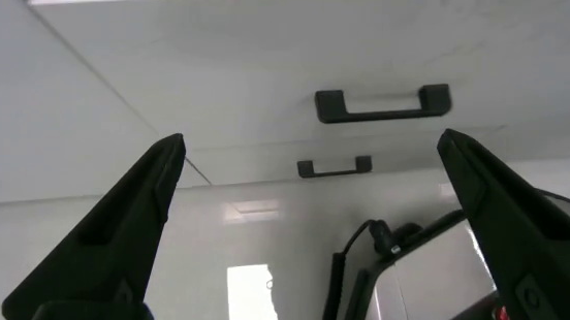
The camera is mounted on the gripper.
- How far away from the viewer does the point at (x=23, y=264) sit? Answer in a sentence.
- I'd estimate 577 millimetres.
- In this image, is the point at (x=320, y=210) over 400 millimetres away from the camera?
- Yep.
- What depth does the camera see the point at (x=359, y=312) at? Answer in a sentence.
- I'd estimate 419 millimetres.
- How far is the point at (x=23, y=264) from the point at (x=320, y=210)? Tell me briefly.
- About 518 millimetres apart.
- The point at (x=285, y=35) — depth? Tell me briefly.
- Close to 176 millimetres.
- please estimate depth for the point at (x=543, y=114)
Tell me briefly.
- About 335 millimetres from the camera.
